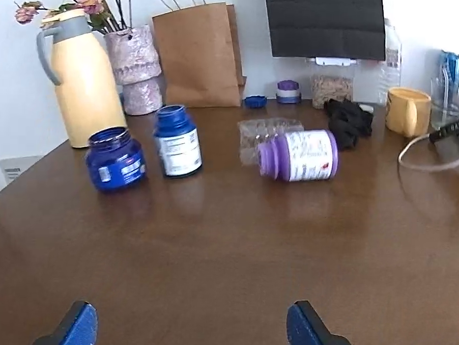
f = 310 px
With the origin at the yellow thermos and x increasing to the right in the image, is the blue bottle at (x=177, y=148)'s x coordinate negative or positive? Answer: positive
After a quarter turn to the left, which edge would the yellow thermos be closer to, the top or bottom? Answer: bottom
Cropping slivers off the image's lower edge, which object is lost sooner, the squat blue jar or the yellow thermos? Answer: the squat blue jar
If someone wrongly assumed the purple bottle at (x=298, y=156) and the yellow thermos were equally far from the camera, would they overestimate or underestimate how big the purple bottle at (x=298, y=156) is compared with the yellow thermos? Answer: overestimate
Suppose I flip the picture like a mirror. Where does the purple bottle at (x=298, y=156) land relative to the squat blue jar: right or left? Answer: left
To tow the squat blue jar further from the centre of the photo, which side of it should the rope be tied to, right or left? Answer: left
